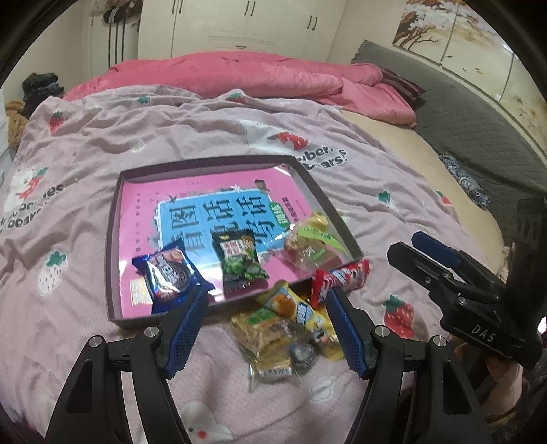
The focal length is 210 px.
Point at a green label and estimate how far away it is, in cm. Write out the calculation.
Pixel: (304, 232)
Endpoints: (298, 229), (342, 244)
Apparent span = √((342 - 298)² + (244 - 229)²) = 46 px
Actual span ≈ 5.9 cm
Depth = focal length · actual span / apparent span = 210 · 5.9 / 46 = 26.9 cm
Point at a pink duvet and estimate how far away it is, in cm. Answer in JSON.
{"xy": [356, 87], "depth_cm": 91.8}
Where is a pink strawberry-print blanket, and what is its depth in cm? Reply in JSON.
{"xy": [139, 139], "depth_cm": 34.3}
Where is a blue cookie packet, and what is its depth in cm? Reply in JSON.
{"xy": [170, 273], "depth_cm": 19.5}
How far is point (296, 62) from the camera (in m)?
1.07
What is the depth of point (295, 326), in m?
0.19
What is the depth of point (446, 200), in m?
0.44
